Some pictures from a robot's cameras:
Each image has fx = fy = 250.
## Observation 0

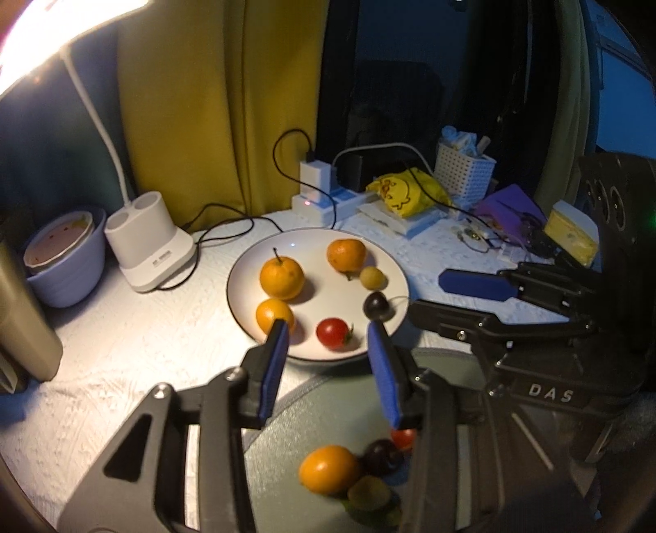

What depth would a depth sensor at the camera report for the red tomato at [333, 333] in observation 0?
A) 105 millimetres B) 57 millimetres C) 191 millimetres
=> C)
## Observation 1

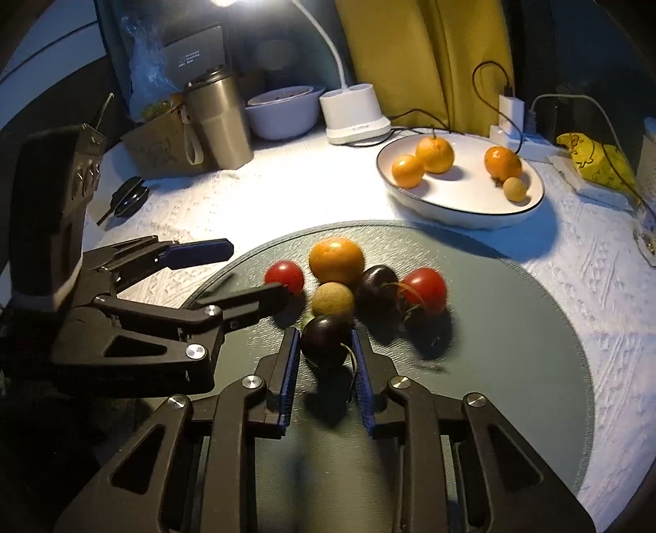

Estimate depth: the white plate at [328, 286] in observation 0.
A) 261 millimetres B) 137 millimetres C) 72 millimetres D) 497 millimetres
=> A)
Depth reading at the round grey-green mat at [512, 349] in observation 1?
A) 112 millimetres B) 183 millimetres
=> A)
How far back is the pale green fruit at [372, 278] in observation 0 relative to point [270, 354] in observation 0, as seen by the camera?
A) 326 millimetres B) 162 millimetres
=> B)
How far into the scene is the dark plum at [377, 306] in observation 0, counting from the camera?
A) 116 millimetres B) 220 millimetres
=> B)
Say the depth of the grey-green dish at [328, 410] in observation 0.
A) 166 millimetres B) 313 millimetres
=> A)
